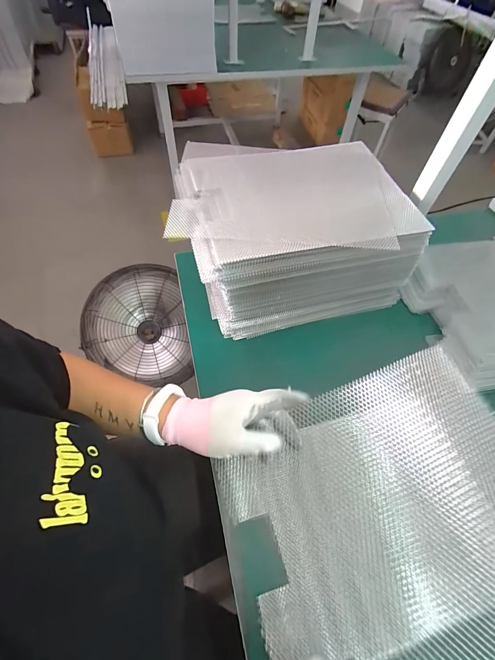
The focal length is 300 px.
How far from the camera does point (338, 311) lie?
1.867 ft

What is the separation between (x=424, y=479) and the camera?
34.2 centimetres

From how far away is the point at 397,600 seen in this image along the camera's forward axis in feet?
0.942

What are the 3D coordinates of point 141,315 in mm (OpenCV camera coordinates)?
(-362, -48, 1038)

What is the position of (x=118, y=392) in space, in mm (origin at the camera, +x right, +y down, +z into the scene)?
(-160, 78, 378)

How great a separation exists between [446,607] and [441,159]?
0.560m

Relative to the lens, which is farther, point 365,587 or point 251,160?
point 251,160

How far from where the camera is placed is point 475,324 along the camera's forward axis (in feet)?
1.636

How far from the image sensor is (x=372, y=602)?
292mm

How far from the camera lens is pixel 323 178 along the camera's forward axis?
517 mm

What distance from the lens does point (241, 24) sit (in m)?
1.490

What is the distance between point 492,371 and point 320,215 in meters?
0.376

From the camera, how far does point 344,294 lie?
0.535 m

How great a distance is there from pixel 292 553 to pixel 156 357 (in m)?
0.815

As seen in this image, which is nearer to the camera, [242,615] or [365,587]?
[365,587]

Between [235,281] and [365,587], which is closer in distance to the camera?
[365,587]

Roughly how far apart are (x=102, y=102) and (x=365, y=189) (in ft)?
4.570

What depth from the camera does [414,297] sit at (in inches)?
22.61

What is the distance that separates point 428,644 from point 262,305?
40.6 centimetres

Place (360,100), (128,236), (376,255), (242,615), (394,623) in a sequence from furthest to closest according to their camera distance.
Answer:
(128,236) > (360,100) > (376,255) > (242,615) > (394,623)

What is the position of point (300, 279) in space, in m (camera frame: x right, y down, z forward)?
(0.081, -0.078, 0.465)

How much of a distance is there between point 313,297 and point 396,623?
15.84 inches

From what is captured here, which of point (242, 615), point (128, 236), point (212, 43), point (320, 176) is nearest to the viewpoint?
point (242, 615)
